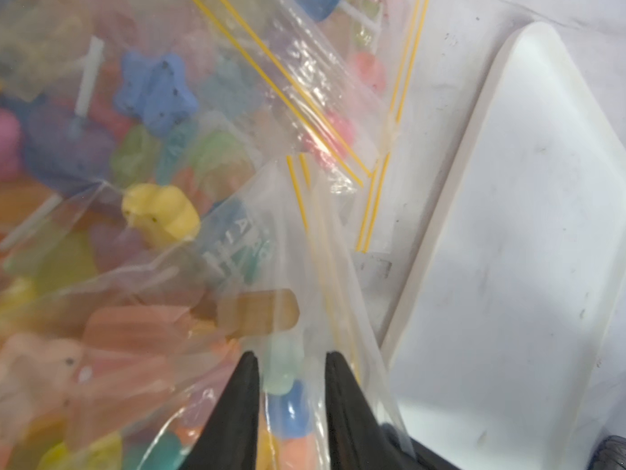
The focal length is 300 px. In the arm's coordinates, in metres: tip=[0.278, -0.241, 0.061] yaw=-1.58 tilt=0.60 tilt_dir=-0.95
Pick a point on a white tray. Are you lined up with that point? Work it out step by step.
White tray: at (499, 322)
Spot straight below the gripper: (264, 325)
Gap right in the picture ≈ 0.184 m
Gap up in the picture ≈ -0.050 m
Picture right, in the arm's axes = (cos(yaw), sin(yaw)) = (cos(-1.58), sin(-1.58)) = (-0.009, -1.000)
Picture up, in the arm's axes = (-sin(yaw), cos(yaw)) = (1.000, -0.009)
Move = gap right · picture right + gap up · picture up = 0.184 · (-0.009, -1.000) + (-0.050) · (1.000, -0.009) = (-0.052, -0.184) m
Target = tip + move = (0.278, -0.241) + (-0.052, -0.184) = (0.226, -0.425) m
Distance to move = √((-0.052)² + (-0.184)²) = 0.191 m
Lined up (within 0.02 m)? 0.191 ≥ 0.02, so no
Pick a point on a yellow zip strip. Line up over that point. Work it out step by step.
Yellow zip strip: at (254, 65)
Spot straight below the gripper: (264, 325)
Gap right in the picture ≈ -0.003 m
Gap up in the picture ≈ 0.091 m
Picture right, in the arm's axes = (cos(yaw), sin(yaw)) = (cos(-1.58), sin(-1.58)) = (-0.009, -1.000)
Picture up, in the arm's axes = (-sin(yaw), cos(yaw)) = (1.000, -0.009)
Move = gap right · picture right + gap up · picture up = -0.003 · (-0.009, -1.000) + 0.091 · (1.000, -0.009) = (0.091, 0.002) m
Target = tip + move = (0.278, -0.241) + (0.091, 0.002) = (0.369, -0.239) m
Distance to move = √(0.091² + 0.002²) = 0.091 m
Lined up before moving (within 0.02 m)? 0.091 ≥ 0.02, so no
